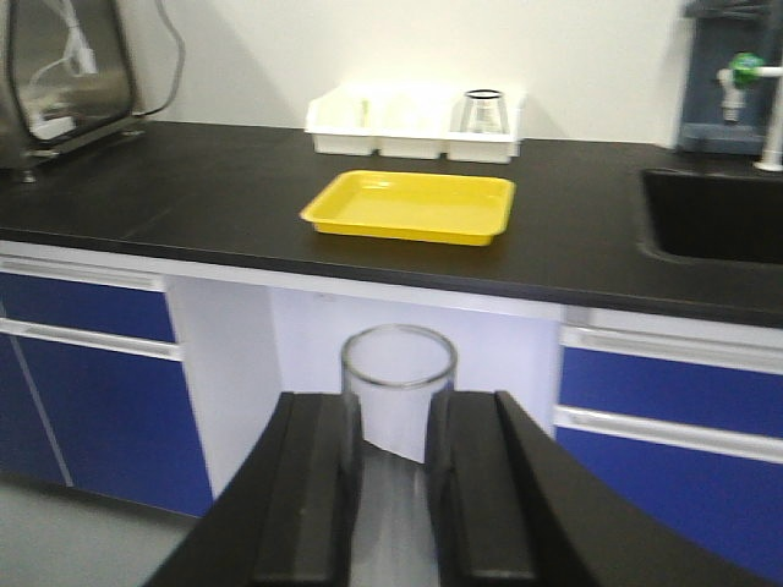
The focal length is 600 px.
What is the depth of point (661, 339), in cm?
84.2
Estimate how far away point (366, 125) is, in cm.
149.2
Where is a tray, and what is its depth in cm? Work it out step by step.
Location: (387, 204)
Endpoints: (312, 201), (508, 213)
Size in pixels = sqrt((508 - 312)^2 + (213 - 201)^2) = 196 px
Real size ≈ 34.1 cm
Distance = focal length * real size / size in pixels = 600 * 34.1 / 196 = 104.4 cm
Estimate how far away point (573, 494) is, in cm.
8.2
